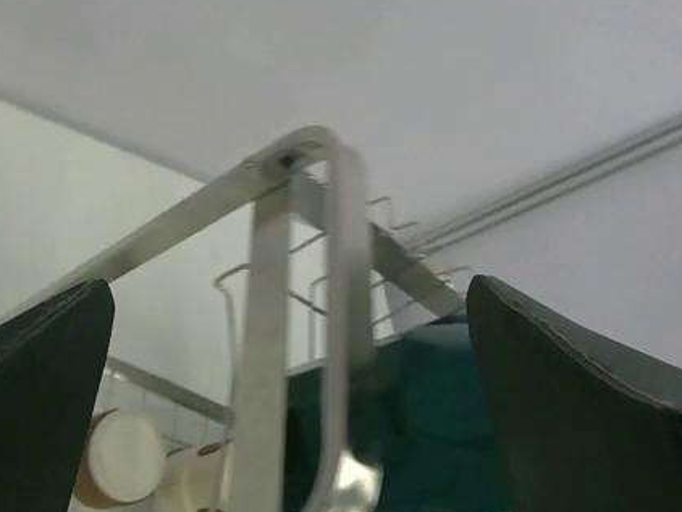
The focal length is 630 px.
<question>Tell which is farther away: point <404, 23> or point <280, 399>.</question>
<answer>Point <404, 23>.</answer>
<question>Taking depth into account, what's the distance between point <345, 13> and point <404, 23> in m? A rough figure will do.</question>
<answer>0.07 metres.</answer>
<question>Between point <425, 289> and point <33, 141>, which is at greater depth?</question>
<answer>Point <33, 141>.</answer>
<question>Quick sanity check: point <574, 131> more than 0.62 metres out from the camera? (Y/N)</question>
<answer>Y.</answer>
